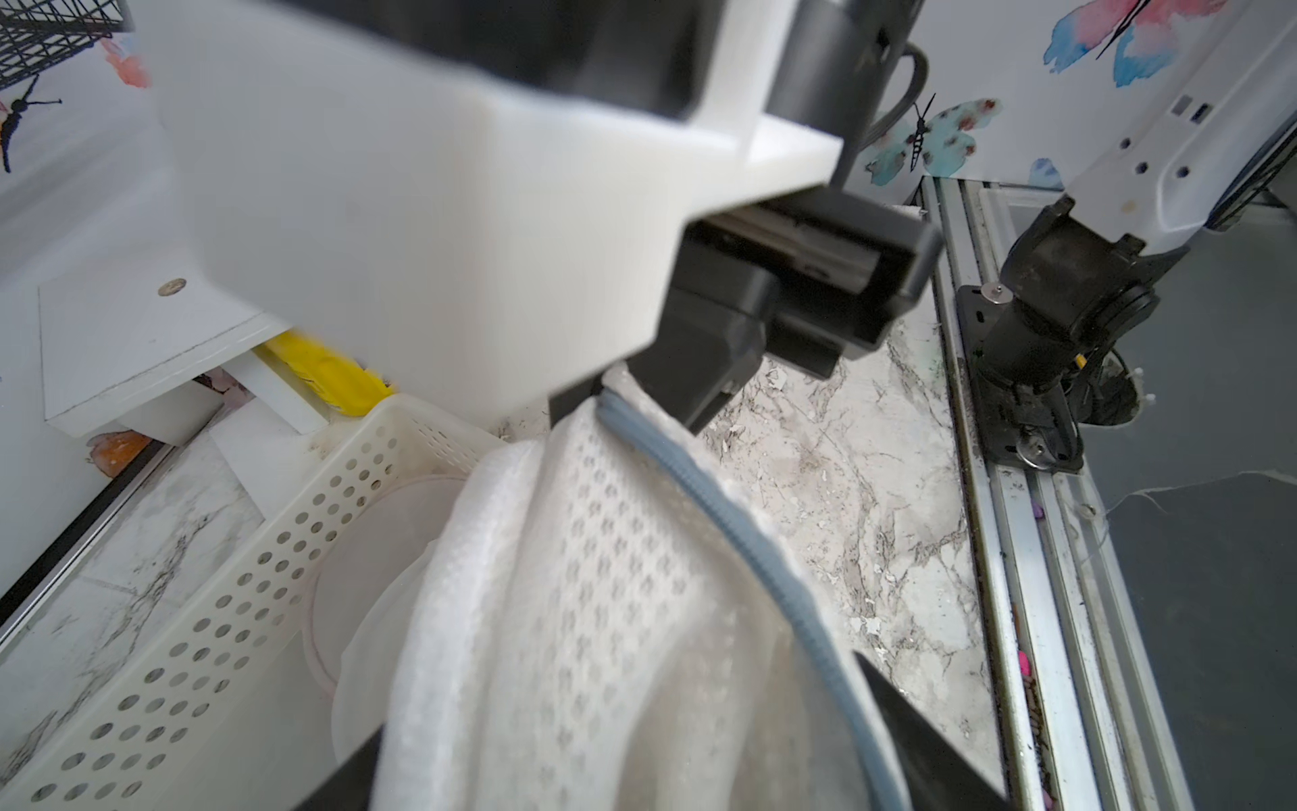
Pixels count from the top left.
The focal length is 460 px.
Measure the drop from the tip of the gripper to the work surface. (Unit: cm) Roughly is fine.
The drop is 25cm.

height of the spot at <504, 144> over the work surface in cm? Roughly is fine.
It's 34cm up.

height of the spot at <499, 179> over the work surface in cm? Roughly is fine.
Its height is 34cm.

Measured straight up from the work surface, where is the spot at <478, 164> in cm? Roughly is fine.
Its height is 34cm.

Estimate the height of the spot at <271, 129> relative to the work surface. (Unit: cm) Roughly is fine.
It's 34cm up.

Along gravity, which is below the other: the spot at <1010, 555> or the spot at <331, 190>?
It's the spot at <1010, 555>.

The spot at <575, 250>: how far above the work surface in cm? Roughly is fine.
Its height is 33cm.

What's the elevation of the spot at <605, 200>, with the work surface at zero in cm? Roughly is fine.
It's 33cm up.

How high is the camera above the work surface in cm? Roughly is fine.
The camera is at 35cm.

